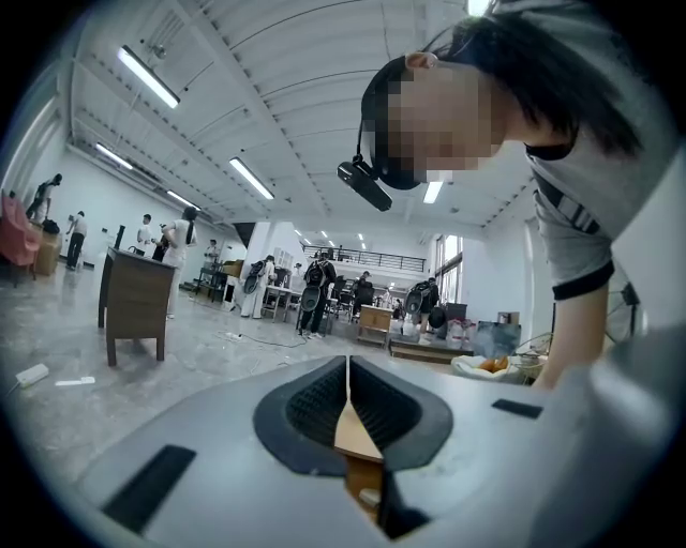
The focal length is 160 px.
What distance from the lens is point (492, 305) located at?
2541 mm

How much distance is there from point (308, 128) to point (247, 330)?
10.393ft

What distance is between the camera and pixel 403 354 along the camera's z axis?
2.48m

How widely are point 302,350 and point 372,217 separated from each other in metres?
3.14

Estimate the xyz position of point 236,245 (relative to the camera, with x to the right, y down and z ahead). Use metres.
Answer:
(-4.060, -1.095, 5.363)

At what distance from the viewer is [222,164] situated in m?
2.45

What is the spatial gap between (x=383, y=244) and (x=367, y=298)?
2.94 metres

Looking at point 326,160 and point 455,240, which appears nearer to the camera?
point 326,160

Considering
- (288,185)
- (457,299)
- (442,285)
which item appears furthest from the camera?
(442,285)

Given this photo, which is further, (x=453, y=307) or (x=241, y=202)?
(x=241, y=202)

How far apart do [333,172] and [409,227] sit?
2.00 m

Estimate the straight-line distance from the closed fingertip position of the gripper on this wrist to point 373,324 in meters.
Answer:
3.02

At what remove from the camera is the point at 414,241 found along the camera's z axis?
6.04 metres

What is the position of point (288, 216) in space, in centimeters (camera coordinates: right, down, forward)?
(-150.0, -157.5, 410.3)

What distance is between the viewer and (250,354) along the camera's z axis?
1.51 meters

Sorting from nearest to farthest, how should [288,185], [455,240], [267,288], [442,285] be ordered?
1. [288,185]
2. [267,288]
3. [455,240]
4. [442,285]

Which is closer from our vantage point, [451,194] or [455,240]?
[451,194]

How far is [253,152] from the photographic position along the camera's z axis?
2184 millimetres

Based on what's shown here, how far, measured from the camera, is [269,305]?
3.84 metres

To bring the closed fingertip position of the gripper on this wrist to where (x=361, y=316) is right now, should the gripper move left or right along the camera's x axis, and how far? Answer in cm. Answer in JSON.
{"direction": "right", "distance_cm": 32.5}

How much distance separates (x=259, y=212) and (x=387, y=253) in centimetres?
475.2

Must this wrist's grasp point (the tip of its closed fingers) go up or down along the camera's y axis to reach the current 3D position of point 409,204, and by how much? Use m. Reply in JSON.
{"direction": "up", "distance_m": 1.365}

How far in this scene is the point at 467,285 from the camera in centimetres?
367.6

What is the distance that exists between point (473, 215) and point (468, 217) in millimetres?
127

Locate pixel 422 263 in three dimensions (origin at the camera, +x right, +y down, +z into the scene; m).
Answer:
(3.140, -0.431, 6.054)

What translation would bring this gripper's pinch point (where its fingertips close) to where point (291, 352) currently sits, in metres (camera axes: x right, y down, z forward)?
(-0.695, 0.959, 1.797)

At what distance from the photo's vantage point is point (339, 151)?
2090mm
